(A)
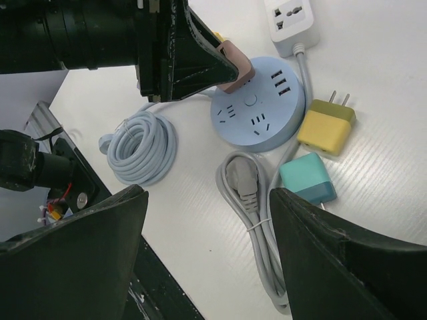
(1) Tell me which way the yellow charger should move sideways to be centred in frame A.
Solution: left
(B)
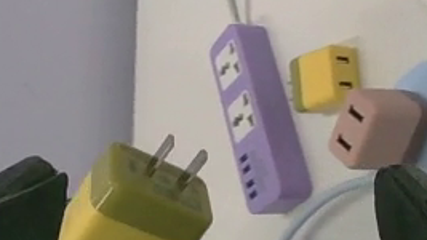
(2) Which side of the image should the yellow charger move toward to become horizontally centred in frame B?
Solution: right
